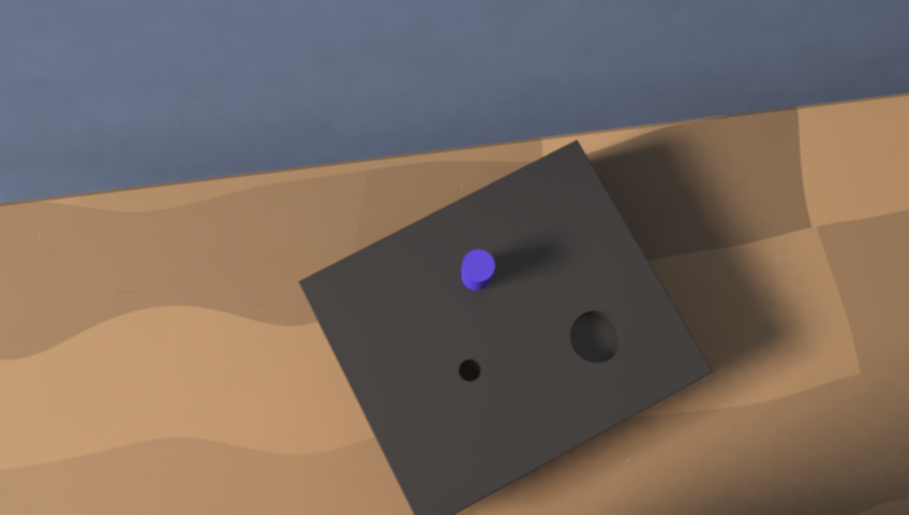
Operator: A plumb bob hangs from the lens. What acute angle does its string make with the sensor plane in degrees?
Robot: ~78°
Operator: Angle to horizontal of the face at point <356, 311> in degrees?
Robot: ~0°
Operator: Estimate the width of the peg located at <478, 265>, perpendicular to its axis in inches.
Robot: ~0.5 inches
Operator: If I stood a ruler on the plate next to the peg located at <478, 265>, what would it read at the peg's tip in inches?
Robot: ~0.8 inches
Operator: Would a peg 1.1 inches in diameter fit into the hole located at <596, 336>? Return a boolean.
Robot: false
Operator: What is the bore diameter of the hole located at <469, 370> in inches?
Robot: ~0.3 inches
